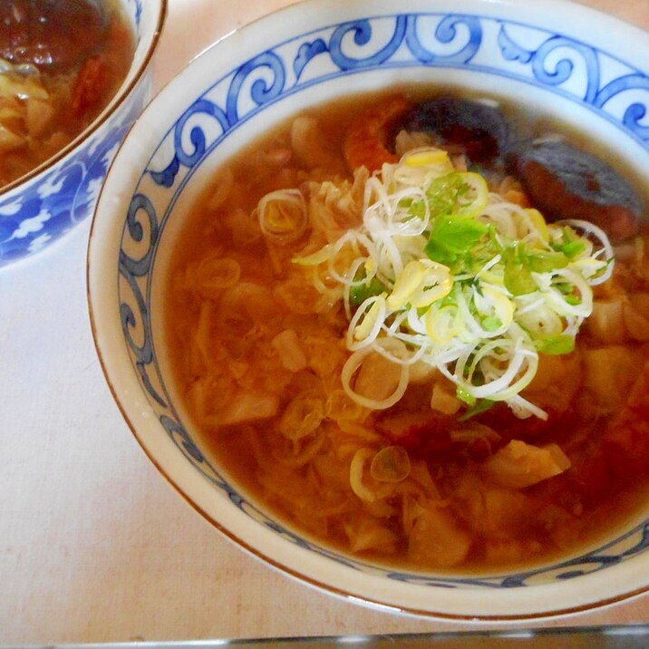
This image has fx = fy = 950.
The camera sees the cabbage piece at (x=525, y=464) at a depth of 10 in.
